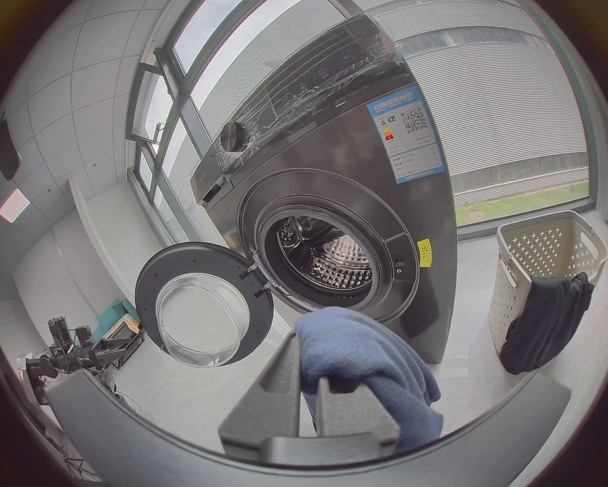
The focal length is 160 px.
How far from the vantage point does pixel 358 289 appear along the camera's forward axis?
1.419 feet

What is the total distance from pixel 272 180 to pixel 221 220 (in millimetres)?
250

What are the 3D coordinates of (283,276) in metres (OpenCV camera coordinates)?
(-0.064, 0.102, 0.492)

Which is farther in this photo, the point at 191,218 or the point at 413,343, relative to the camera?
the point at 191,218

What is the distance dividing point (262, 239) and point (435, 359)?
2.058ft

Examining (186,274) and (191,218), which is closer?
(186,274)

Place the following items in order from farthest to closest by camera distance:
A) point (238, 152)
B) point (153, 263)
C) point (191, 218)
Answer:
point (191, 218) > point (153, 263) > point (238, 152)

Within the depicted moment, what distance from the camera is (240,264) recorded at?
448mm

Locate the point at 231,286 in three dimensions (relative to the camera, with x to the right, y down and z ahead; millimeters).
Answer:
(-214, 126, 448)

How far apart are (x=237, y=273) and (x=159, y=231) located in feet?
12.474

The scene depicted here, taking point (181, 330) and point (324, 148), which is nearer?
point (324, 148)

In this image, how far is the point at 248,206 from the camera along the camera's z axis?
0.367 meters

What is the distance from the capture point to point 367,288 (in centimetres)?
40.6

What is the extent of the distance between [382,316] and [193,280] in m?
0.503

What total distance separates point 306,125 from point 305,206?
5.32 inches

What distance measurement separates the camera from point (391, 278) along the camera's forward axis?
0.290 meters

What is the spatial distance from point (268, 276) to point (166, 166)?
2577 mm

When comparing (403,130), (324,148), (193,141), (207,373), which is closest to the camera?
(403,130)

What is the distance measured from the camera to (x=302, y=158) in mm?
237

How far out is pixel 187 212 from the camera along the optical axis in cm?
218.1

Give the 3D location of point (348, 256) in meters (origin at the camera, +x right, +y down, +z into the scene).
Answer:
(0.174, 0.051, 0.641)

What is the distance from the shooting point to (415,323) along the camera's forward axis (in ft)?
1.026

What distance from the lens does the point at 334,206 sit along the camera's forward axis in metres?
0.271
